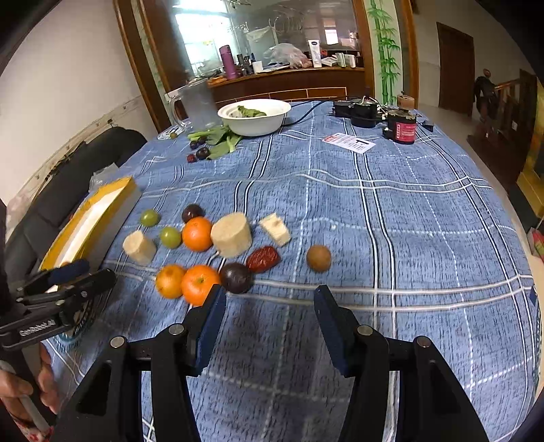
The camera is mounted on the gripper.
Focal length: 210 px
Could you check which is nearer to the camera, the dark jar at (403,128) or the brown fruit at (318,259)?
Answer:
the brown fruit
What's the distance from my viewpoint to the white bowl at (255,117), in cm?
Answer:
~33.2 cm
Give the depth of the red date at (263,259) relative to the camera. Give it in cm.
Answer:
~17.5 cm
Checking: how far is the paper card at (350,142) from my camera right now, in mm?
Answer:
~316 mm
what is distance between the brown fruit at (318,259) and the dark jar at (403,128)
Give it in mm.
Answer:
~307 mm
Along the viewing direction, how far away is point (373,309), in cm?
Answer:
~13.7 cm
